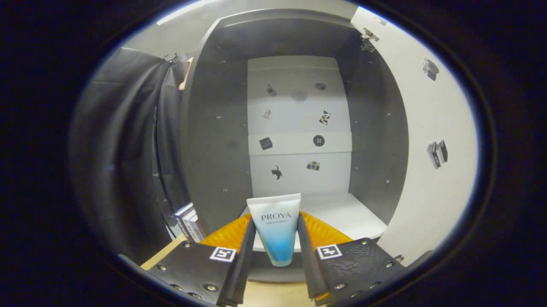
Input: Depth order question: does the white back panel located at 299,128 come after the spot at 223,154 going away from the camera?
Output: yep
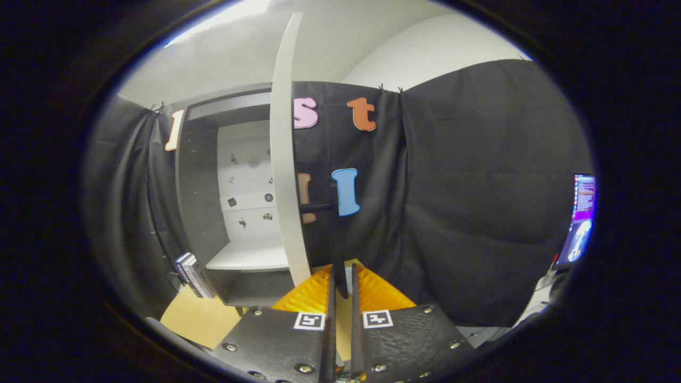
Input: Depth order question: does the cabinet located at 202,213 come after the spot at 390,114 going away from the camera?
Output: nope
